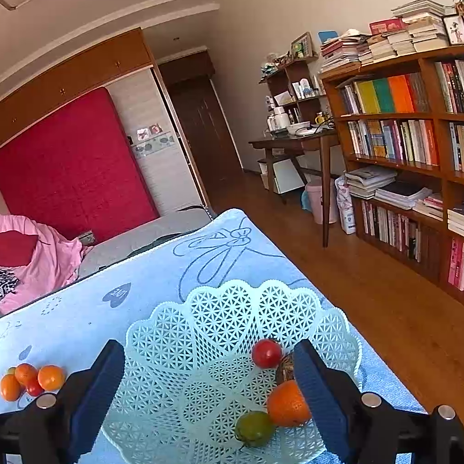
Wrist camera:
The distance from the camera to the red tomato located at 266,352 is 24.7cm.
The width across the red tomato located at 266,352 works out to 2.9cm.
